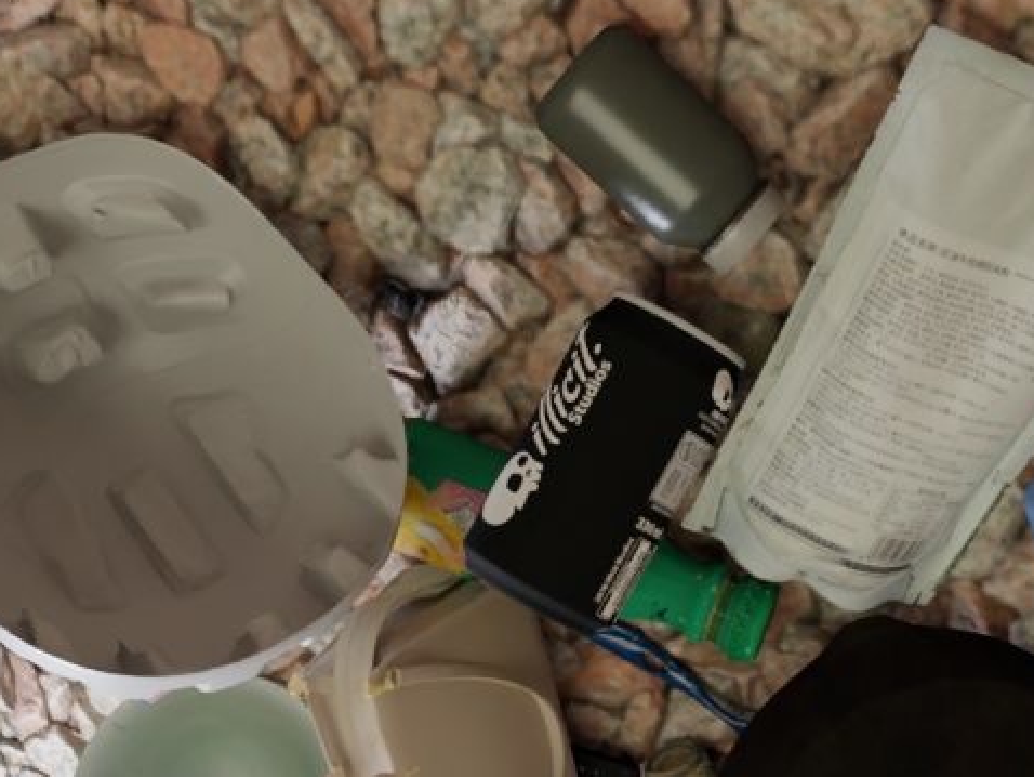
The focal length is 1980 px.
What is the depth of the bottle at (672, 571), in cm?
99.8
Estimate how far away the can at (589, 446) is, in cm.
92.0
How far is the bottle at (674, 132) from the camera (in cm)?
86.8
